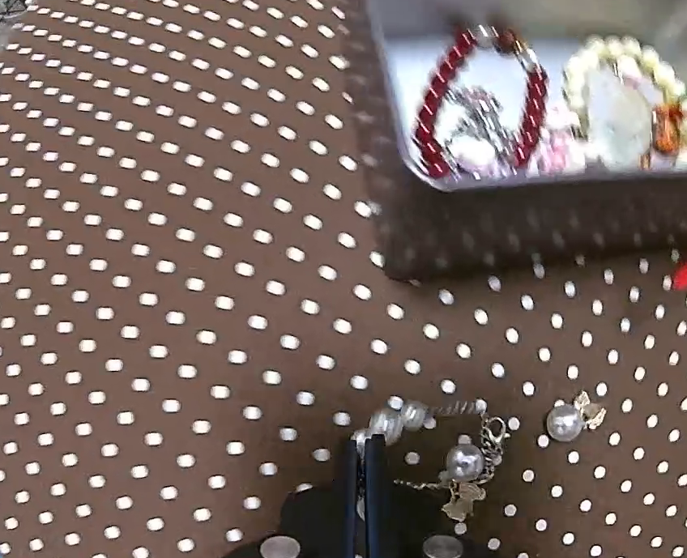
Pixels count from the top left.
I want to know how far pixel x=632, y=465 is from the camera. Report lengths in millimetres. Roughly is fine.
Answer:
136 mm.
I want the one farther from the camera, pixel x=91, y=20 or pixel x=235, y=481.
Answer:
Pixel x=91, y=20.
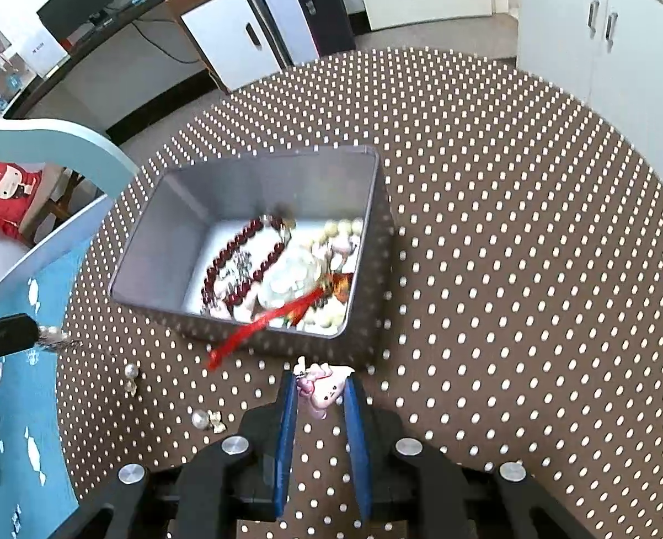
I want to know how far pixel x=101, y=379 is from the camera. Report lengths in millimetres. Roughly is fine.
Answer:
220 mm.
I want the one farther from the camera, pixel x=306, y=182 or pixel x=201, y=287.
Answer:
Pixel x=201, y=287.
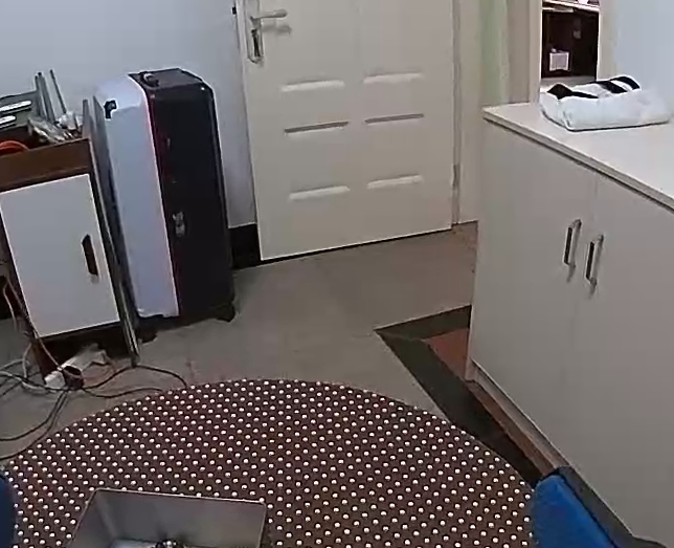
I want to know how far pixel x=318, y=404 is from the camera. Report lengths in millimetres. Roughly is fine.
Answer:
642 mm.
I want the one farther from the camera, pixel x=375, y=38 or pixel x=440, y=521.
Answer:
Pixel x=375, y=38.
